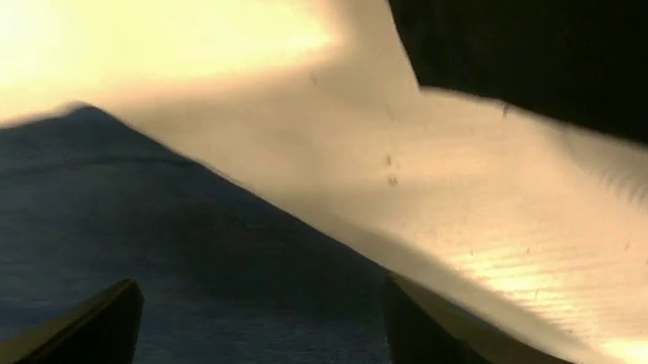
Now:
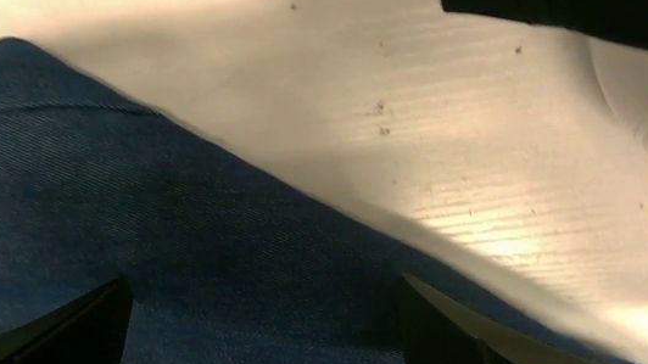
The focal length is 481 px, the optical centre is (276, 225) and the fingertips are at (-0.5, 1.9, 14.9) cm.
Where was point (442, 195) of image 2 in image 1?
[446, 237]
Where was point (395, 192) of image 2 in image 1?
[403, 233]
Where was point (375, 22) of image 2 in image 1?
[383, 92]
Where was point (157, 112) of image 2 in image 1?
[198, 163]
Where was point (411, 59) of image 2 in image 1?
[413, 121]
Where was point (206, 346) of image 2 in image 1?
out of view
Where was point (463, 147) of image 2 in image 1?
[462, 195]
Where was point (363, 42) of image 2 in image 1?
[373, 108]
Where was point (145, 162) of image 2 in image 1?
[189, 203]
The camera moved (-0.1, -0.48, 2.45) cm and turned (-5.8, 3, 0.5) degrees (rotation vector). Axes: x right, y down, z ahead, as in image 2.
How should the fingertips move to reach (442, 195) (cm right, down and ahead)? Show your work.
In image 1: (446, 237)
Lens distortion: small
With the camera's turn undone = (446, 237) rotated by (5.8, -3, -0.5) degrees = (418, 187)
Disparity in x = 418 − 442 = -24 px
Pixels from centre = 418 − 276 = 142 px
Depth = (focal length × move right − pixels from centre × move ahead) ÷ disparity = (481 × (-0.1) − 142 × 2.45) ÷ (-24) = (-48.1 − 347.9) ÷ (-24) = -396 ÷ (-24) = 16.5 cm
Right of the camera = (x − centre x) × depth ÷ focal length = (442 − 276) × 16.5 ÷ 481 = 5.7 cm
Down from the camera = (y − centre y) × depth ÷ focal length = (195 − 225) × 16.5 ÷ 481 = -1.0 cm
Offset = (right, down, depth) − fingertips = (5.7, -1.0, 16.5) − (-0.5, 1.9, 14.9) = (6.2, -2.9, 1.6) cm
Between the fingers? no
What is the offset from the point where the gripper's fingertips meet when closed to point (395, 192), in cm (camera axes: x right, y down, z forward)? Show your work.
In image 1: (403, 233)
Lens distortion: small
With the camera's turn undone = (403, 233) rotated by (5.8, -3, -0.5) degrees = (377, 183)
Disparity in x = 377 − 395 = -18 px
Pixels from centre = 377 − 276 = 101 px
Depth = (focal length × move right − pixels from centre × move ahead) ÷ disparity = (481 × (-0.1) − 101 × 2.45) ÷ (-18) = (-48.1 − 247.45) ÷ (-18) = -295.55 ÷ (-18) = 16.4 cm
Right of the camera = (x − centre x) × depth ÷ focal length = (395 − 276) × 16.4 ÷ 481 = 4.1 cm
Down from the camera = (y − centre y) × depth ÷ focal length = (192 − 225) × 16.4 ÷ 481 = -1.1 cm
Offset = (right, down, depth) − fingertips = (4.1, -1.1, 16.4) − (-0.5, 1.9, 14.9) = (4.6, -3.0, 1.5) cm
Between the fingers? no
